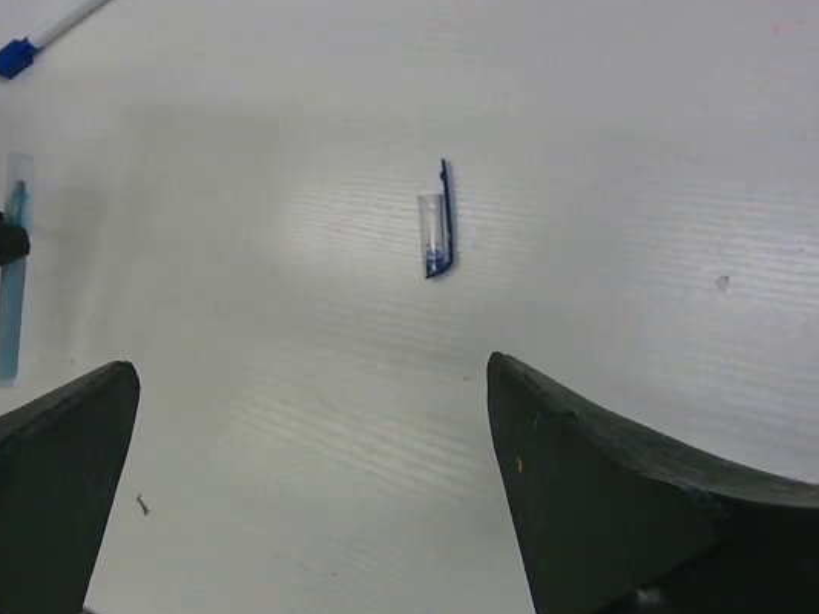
Compared with the jaws, the light blue pen at x=16, y=204 is off to the left.
The TCP must translate sideways to align with the dark blue cap at x=16, y=57, by 18.3 centimetres left.
